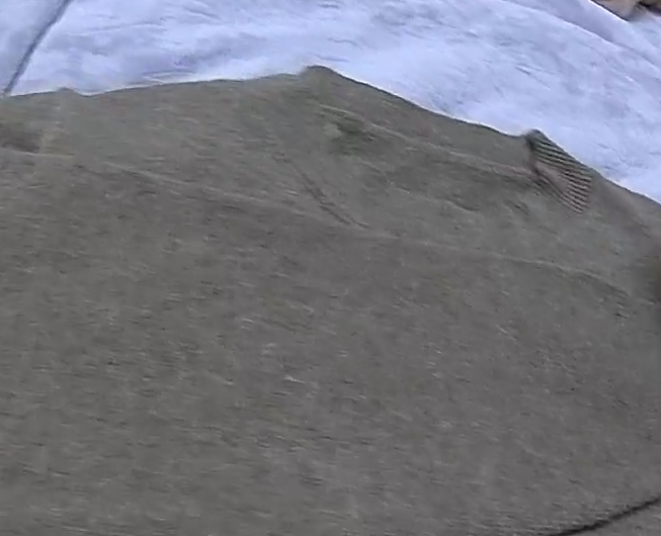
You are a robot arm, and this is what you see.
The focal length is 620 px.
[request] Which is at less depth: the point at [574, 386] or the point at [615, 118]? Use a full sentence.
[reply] Looking at the point at [574, 386] and the point at [615, 118], the camera sits closer to the point at [574, 386].
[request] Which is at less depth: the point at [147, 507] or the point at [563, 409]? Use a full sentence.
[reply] Looking at the point at [147, 507] and the point at [563, 409], the camera sits closer to the point at [147, 507].
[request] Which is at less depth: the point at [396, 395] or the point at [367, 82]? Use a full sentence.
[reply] Looking at the point at [396, 395] and the point at [367, 82], the camera sits closer to the point at [396, 395].
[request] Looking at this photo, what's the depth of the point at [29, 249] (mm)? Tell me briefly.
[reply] The depth of the point at [29, 249] is 181mm.
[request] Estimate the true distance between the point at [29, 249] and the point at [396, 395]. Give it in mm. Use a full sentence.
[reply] The point at [29, 249] and the point at [396, 395] sit about 124mm from each other.
